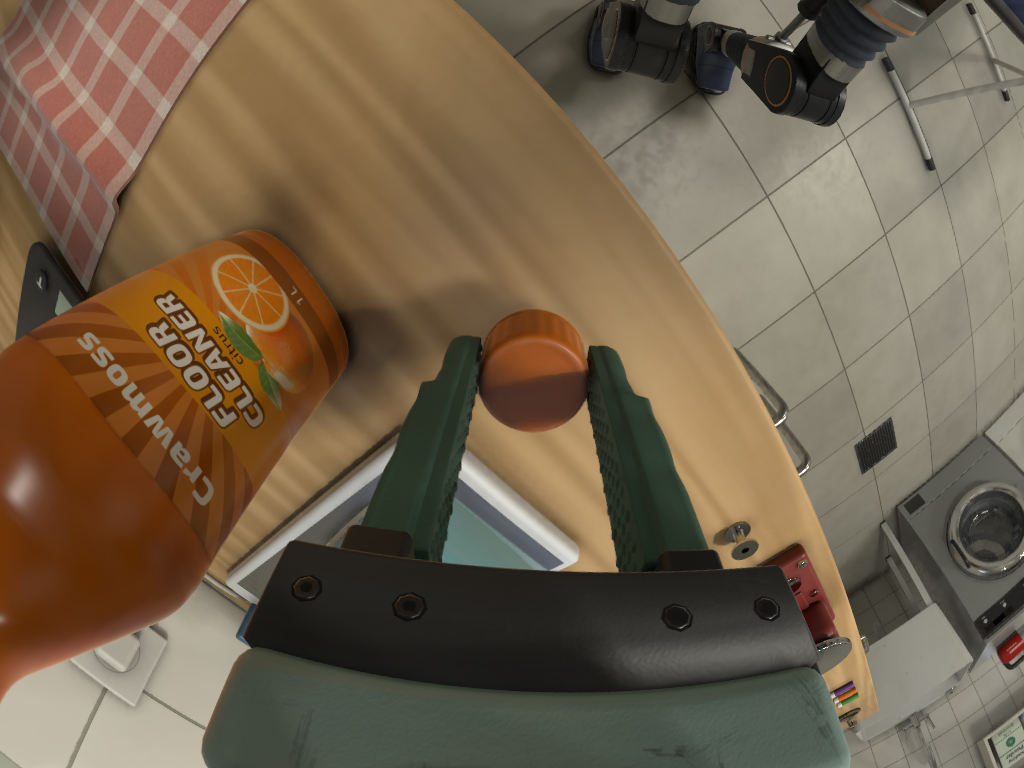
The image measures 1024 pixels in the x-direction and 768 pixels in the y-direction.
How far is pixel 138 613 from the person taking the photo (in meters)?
0.080

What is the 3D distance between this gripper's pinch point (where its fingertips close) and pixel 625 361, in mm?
84

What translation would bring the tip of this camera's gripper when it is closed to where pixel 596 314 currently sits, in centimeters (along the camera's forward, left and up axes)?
(5.4, -3.5, 2.6)

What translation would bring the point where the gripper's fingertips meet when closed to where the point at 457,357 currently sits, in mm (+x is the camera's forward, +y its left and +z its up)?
(-22, 26, 0)

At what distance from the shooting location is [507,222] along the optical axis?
201mm

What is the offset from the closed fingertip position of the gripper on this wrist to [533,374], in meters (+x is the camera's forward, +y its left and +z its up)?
(-0.019, 0.001, -0.006)

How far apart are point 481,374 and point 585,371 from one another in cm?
3.5

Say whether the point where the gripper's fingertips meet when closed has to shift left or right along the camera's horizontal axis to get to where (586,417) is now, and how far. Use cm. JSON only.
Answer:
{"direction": "right", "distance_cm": 3.4}

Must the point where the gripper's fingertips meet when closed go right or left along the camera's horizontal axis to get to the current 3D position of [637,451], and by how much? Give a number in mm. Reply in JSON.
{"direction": "right", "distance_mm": 22}

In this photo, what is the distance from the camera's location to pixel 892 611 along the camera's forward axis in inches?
61.72

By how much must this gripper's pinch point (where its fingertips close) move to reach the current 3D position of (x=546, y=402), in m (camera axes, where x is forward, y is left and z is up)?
(-0.014, -0.004, -0.015)

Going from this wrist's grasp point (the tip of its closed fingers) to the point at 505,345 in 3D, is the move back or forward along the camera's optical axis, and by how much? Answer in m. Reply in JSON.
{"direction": "back", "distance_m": 0.024}

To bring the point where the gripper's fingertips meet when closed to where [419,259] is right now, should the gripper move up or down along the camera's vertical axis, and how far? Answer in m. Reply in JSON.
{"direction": "up", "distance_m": 0.053}

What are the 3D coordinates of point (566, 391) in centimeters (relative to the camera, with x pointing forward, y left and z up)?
(15.1, -1.9, -0.3)

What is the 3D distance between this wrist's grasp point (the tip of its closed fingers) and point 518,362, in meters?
0.022

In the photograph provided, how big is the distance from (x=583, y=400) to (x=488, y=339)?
40mm

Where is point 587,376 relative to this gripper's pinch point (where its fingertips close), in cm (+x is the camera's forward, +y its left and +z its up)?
(-1.9, -1.7, -0.6)

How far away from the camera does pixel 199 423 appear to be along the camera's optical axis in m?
0.117

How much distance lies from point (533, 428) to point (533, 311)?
0.042m

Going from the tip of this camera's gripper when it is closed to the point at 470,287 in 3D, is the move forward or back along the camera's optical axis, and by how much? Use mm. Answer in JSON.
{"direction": "forward", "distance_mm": 50}
